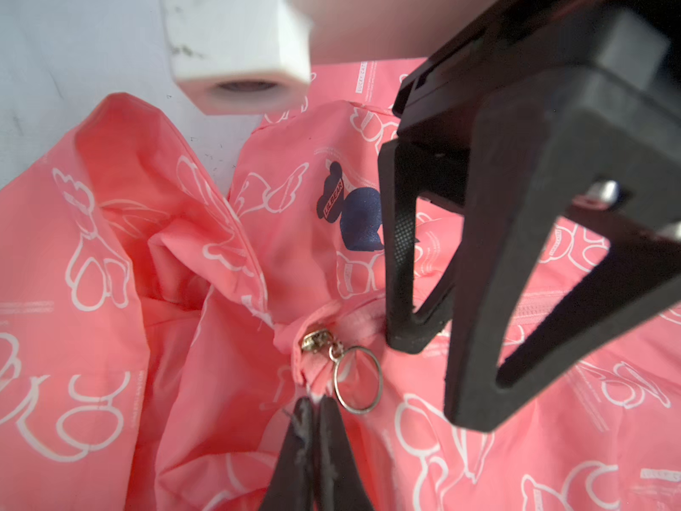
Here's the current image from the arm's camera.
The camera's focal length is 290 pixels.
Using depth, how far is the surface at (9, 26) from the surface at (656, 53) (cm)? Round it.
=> 41 centimetres.
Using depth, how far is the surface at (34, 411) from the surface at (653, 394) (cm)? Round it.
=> 30 centimetres.
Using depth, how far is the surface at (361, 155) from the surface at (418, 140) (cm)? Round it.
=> 8 centimetres.
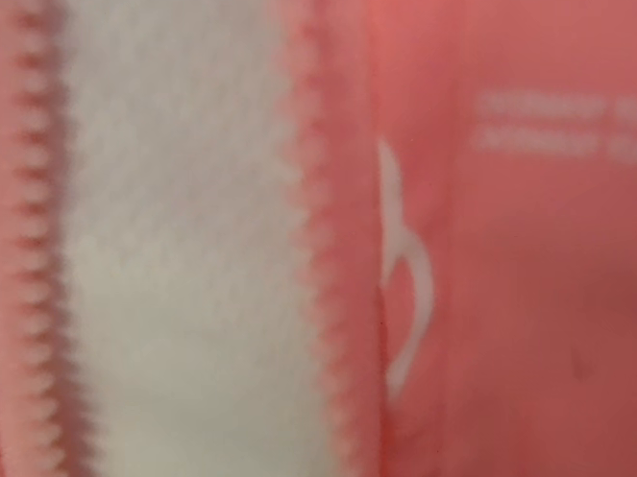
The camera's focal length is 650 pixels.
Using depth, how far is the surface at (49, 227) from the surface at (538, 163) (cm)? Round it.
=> 5 centimetres.
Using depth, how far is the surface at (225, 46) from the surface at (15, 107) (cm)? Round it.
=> 2 centimetres.
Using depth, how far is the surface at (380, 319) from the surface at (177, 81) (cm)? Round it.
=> 3 centimetres.
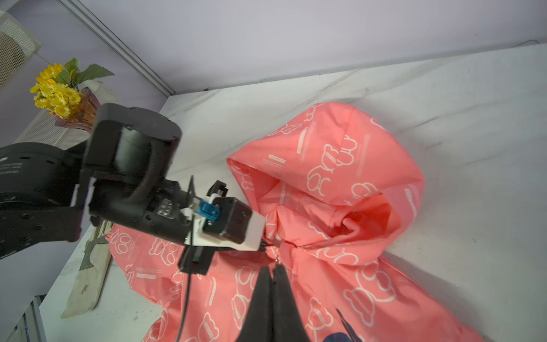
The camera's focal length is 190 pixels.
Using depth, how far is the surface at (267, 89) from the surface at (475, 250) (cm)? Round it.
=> 44 centimetres.
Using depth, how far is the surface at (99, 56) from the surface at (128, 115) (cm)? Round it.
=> 64 centimetres.
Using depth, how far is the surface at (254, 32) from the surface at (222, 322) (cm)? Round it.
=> 49 centimetres.
